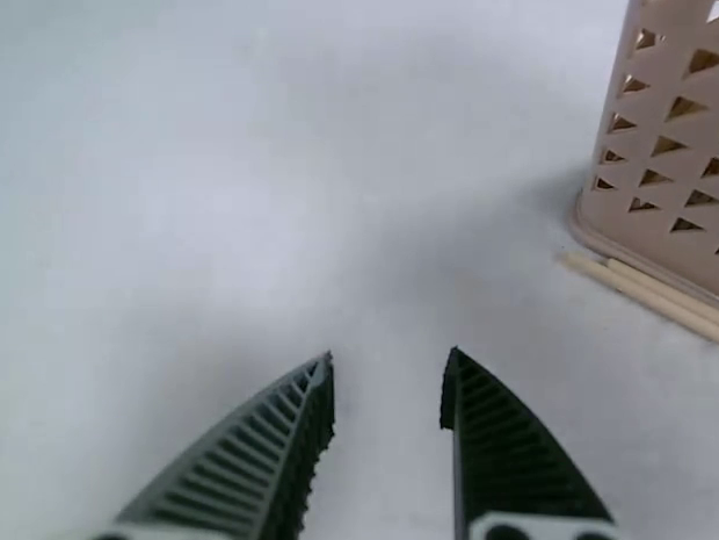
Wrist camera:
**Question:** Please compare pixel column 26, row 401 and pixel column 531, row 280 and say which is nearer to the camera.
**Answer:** pixel column 531, row 280

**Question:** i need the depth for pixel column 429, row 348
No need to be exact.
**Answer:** about 8 in

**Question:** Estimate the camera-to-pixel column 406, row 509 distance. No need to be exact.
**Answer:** about 7 in

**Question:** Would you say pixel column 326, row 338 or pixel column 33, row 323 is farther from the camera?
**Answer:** pixel column 33, row 323

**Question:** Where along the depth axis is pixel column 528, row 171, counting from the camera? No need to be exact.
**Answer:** about 9 in

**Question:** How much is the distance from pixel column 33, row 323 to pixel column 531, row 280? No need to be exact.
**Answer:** about 9 in

